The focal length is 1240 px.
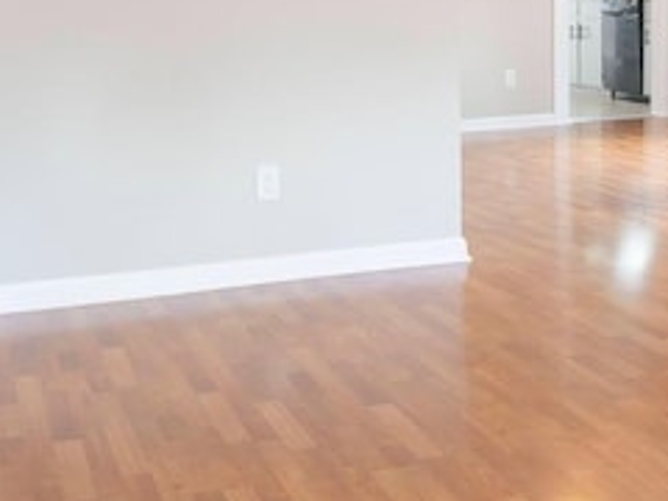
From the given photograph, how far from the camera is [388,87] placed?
4.79 metres

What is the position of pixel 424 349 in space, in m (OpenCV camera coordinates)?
(0.28, 0.30, 3.87)

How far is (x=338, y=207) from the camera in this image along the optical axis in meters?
4.82

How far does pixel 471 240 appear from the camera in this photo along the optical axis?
5329 millimetres

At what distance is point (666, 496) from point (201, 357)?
1.64 m

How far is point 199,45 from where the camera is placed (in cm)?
453

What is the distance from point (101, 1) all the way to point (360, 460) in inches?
84.3

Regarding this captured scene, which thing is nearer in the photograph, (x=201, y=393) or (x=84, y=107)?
(x=201, y=393)

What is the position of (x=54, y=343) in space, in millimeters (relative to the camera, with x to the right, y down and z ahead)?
(-889, 290, 4109)

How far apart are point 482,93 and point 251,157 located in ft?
14.4

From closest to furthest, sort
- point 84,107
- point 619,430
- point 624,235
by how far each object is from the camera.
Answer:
point 619,430 < point 84,107 < point 624,235

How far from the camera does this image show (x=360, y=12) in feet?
15.4

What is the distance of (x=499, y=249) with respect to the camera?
516 centimetres

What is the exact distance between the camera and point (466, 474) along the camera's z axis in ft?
9.52

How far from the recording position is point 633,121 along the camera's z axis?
890 cm

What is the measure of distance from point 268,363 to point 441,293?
923mm

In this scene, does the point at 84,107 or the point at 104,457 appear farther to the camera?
the point at 84,107

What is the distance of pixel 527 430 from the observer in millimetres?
3159

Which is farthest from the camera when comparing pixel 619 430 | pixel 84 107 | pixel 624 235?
pixel 624 235

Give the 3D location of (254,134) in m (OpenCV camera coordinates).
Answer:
(-0.29, -0.44, 4.66)

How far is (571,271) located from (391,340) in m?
1.08

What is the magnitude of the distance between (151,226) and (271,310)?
58 centimetres
